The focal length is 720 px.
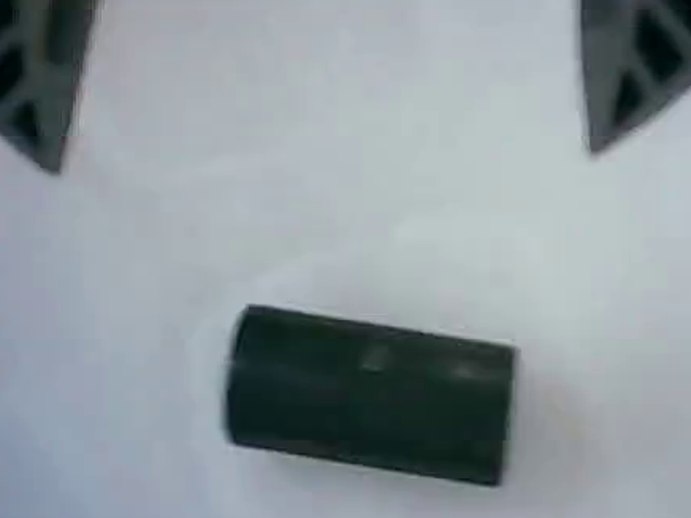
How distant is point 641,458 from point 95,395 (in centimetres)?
16.5

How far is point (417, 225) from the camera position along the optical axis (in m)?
0.20

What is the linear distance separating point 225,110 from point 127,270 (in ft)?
0.17

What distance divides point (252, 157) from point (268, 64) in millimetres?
25

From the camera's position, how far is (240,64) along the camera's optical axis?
19.1 centimetres

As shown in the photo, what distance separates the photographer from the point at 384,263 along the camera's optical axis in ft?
0.67

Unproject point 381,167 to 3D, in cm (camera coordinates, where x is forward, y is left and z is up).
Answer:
(19.8, -1.0, 2.5)

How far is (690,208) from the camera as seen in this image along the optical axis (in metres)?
0.20

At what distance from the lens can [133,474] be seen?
0.22 meters

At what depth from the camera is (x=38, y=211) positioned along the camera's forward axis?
19.9 cm

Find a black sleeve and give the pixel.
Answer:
[370, 395]

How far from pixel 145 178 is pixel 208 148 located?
0.064 feet

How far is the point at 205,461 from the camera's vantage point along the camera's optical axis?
21.8cm

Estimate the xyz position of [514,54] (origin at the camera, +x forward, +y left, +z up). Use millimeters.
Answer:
(192, -44, 53)

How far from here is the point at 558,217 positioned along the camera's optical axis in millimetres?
203
